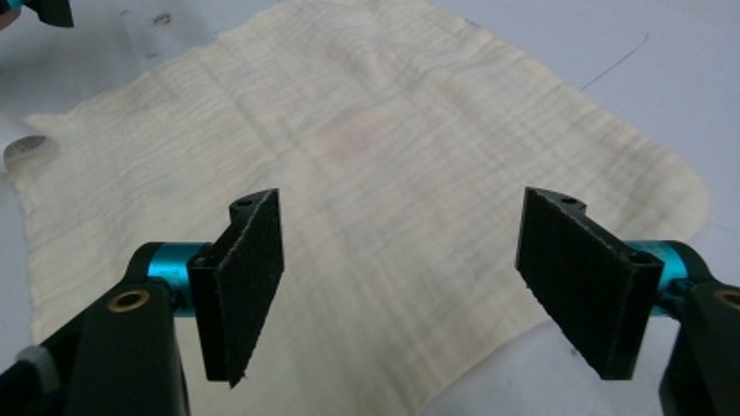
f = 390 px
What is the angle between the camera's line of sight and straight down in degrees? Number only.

35

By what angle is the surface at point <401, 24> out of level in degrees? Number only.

1

